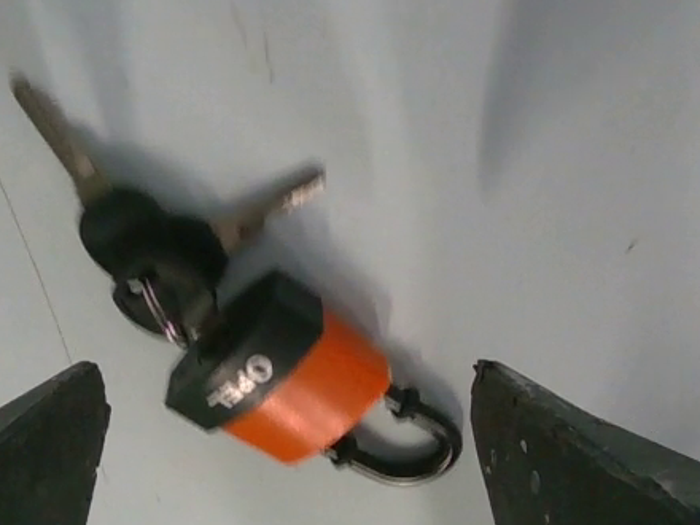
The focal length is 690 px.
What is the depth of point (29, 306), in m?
0.19
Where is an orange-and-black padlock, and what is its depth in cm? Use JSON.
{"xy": [277, 381], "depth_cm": 16.7}
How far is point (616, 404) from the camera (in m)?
0.20
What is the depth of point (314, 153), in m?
0.16
